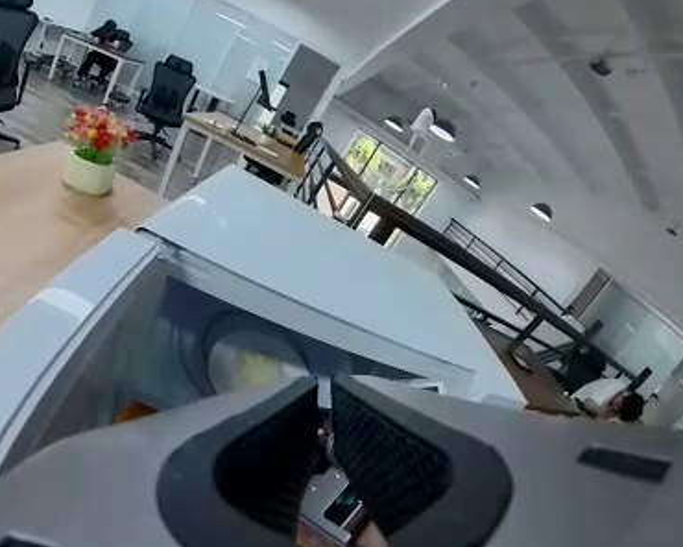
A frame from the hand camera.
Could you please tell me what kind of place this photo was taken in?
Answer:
An office
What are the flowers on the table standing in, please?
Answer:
A white pot
Estimate how far from the lens the spot at (253, 361) is. I need it in m. Just the number.
Answer:
0.39
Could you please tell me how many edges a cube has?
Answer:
Twelve edges
i need the depth for the surface at (530, 261)
I need it in m. Just the number.
Answer:
5.36
What is the distance between the spot at (253, 361) and the surface at (455, 115), measured point to point (m)? Just the number.
Answer:
6.07
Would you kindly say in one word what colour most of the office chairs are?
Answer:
Black
Camera-to-surface at (344, 239) range (m)? Just the number.
Answer:
0.40
